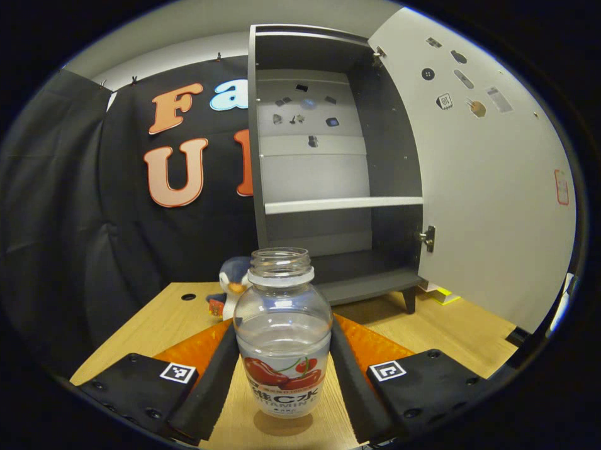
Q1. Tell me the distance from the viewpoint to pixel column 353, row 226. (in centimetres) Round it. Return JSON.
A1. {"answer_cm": 65}

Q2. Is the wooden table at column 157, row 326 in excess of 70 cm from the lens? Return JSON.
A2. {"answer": false}

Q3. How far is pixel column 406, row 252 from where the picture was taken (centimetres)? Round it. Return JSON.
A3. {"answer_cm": 48}

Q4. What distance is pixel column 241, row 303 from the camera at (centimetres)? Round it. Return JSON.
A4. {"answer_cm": 11}

